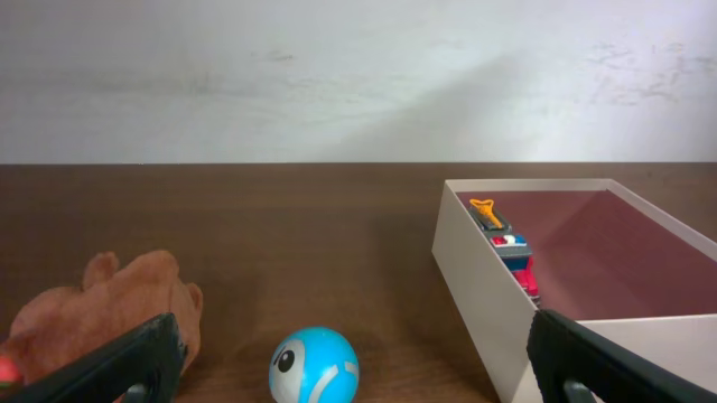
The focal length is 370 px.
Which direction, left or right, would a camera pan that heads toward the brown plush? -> left
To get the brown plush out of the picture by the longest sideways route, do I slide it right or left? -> right
